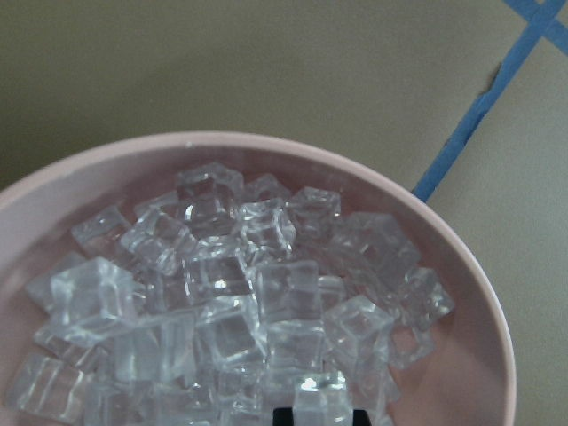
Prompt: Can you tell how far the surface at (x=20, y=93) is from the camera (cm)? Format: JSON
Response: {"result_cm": 19.0}

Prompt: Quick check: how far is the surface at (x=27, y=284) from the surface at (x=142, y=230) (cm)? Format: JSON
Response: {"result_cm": 5.3}

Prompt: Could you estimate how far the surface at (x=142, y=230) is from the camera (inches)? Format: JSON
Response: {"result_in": 6.1}

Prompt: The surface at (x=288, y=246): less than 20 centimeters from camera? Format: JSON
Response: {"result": true}

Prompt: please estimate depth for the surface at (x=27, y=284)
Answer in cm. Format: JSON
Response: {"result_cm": 16.1}

